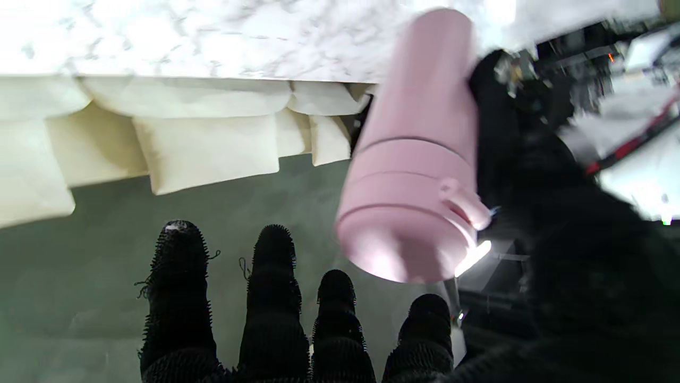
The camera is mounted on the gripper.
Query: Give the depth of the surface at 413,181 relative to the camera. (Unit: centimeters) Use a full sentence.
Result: The surface at 413,181 sits 11.9 cm from the camera.
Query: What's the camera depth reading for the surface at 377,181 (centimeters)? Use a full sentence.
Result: The camera is separated from the surface at 377,181 by 12.3 cm.
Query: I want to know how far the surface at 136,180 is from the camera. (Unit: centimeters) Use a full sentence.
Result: The camera sees the surface at 136,180 at a depth of 52.6 cm.
